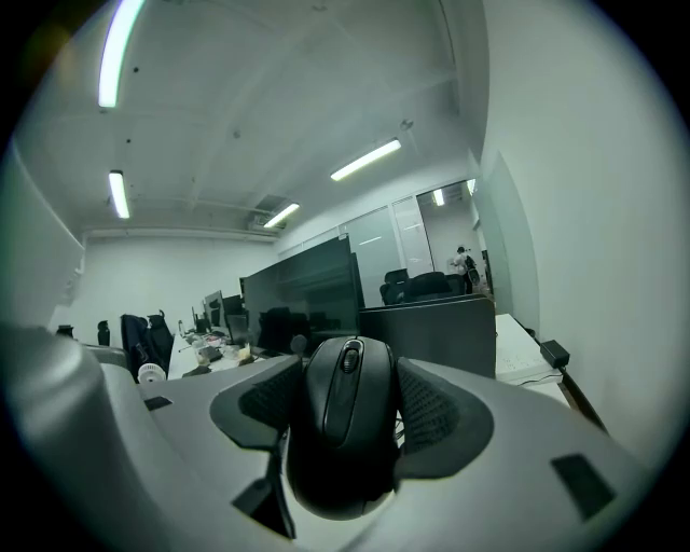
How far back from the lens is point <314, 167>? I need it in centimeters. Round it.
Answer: The camera is 360 cm from point <314, 167>.
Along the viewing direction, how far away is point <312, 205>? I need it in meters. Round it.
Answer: About 4.51 m.
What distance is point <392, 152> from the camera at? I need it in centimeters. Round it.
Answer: 306 cm.
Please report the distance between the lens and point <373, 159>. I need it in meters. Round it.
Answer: Looks like 2.42 m.
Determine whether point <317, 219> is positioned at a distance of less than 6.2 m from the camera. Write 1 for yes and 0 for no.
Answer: 1
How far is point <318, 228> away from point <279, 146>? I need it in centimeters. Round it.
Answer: I get 227 cm.
